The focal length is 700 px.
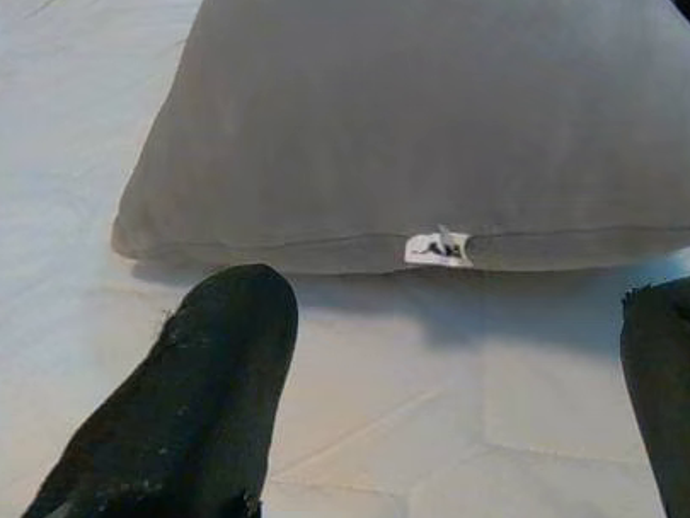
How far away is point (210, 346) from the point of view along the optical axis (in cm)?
7.8

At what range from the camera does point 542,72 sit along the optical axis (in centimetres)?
21.9

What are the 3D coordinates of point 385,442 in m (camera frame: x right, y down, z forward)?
(0.017, 0.073, 0.274)

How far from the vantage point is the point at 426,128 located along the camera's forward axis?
23.1cm

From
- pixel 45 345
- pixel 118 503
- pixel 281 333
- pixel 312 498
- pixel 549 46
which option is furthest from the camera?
pixel 45 345

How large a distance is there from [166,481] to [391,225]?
0.186 metres

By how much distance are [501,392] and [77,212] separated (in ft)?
0.805

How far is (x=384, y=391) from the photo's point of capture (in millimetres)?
287

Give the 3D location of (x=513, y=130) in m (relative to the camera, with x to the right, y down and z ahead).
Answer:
(0.055, -0.041, 0.220)

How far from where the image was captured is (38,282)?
35.6 cm

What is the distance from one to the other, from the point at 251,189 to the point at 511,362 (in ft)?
0.419

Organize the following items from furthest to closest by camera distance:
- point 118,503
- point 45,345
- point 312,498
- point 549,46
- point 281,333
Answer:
point 45,345 > point 312,498 > point 549,46 > point 281,333 > point 118,503

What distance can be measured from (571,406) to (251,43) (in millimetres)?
190

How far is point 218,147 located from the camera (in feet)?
0.891

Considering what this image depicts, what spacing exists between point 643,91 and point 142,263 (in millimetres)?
247

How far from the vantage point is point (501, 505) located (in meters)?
0.254

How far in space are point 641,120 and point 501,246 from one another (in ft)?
0.193

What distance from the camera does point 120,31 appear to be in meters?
0.498

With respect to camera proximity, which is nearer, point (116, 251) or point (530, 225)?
point (530, 225)

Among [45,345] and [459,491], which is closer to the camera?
[459,491]

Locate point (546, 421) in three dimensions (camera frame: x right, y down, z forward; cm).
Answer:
(8.0, 6.5, 27.0)

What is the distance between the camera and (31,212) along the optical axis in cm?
39.0

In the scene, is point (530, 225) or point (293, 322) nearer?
point (293, 322)
